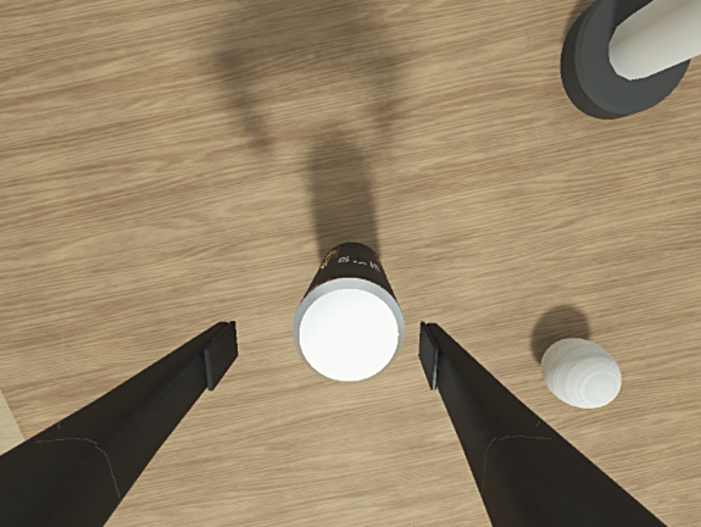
> The spot at (78, 275) and the can at (349, 317): which one is nearer to the camera?
The can at (349, 317).
> i need the depth for the ball at (580, 373)
Answer in inches.
9.3 inches.
> Please report the distance between the lens and the spot at (310, 458). Answer in inches.
12.3 inches.
